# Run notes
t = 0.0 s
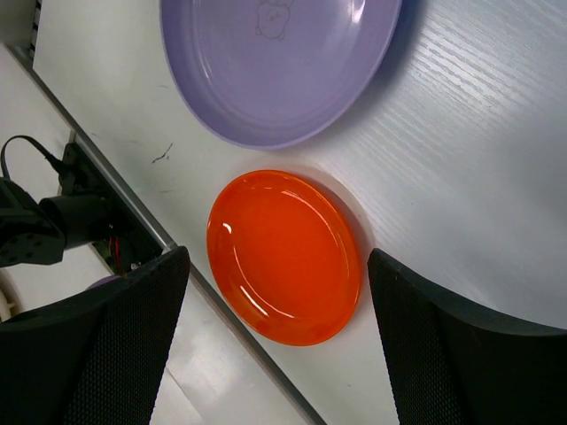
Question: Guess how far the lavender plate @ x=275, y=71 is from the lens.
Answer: 265 millimetres

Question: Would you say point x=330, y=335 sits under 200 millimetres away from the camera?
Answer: Nope

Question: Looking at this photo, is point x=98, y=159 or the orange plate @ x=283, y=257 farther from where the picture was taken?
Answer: Point x=98, y=159

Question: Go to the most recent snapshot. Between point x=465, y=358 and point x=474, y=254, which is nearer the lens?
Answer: Point x=465, y=358

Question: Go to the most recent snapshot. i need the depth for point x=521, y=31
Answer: 184 millimetres

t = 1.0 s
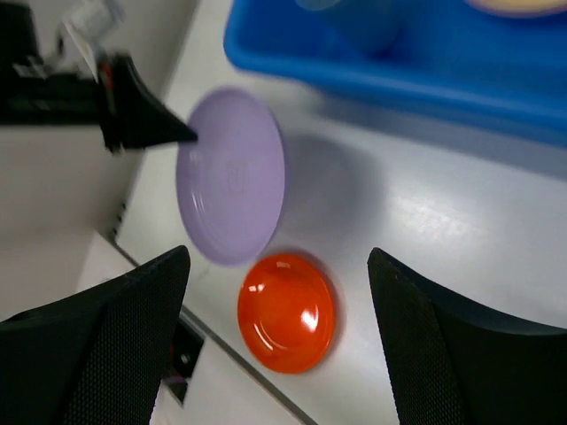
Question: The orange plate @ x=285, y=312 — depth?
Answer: 456 millimetres

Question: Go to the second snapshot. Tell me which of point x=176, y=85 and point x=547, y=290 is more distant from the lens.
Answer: Point x=176, y=85

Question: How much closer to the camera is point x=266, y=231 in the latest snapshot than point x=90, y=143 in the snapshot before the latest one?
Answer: 78 millimetres

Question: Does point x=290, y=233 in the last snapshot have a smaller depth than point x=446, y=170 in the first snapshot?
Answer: Nope

